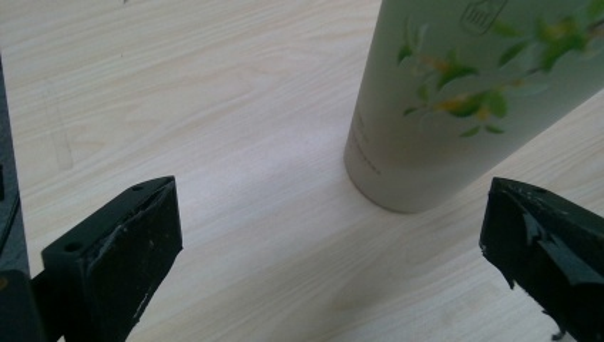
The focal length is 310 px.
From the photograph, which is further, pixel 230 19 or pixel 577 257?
pixel 230 19

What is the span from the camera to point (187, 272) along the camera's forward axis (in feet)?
0.61

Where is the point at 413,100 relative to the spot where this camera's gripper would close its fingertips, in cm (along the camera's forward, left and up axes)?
(0.2, -3.2, 3.4)

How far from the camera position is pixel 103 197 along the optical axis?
8.13 inches

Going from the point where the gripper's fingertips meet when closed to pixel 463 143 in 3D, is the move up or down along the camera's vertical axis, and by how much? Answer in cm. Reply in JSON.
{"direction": "up", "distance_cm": 1.8}

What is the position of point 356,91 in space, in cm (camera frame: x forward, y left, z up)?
(23.8, -4.2, 6.1)

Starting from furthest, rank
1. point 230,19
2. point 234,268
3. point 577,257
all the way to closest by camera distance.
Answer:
point 230,19
point 234,268
point 577,257

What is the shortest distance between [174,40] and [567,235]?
0.28m

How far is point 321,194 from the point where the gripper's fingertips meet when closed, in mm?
93

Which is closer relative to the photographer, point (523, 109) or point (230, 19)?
point (523, 109)

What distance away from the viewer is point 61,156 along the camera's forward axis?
0.718 ft

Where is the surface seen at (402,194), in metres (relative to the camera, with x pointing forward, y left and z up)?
(0.176, -0.057, -0.013)

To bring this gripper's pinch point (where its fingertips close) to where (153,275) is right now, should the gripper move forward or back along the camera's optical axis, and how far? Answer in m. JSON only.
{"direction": "back", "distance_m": 0.036}

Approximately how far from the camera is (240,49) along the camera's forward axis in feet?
0.84

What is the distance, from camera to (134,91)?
240 millimetres

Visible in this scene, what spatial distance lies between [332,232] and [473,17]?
0.14 m

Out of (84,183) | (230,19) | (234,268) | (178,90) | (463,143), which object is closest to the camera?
(463,143)

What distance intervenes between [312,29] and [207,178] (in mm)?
156

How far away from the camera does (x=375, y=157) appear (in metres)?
0.16

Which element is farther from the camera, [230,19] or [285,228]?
[230,19]

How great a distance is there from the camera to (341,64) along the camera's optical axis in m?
0.25

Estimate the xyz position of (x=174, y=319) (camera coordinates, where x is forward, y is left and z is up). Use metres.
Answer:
(0.177, 0.074, -0.086)

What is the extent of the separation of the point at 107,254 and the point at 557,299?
0.310 ft

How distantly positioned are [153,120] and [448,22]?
0.688ft

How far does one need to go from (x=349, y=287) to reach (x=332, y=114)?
12.0 centimetres

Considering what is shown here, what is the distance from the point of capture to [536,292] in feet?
0.23

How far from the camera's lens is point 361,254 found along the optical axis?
0.626ft
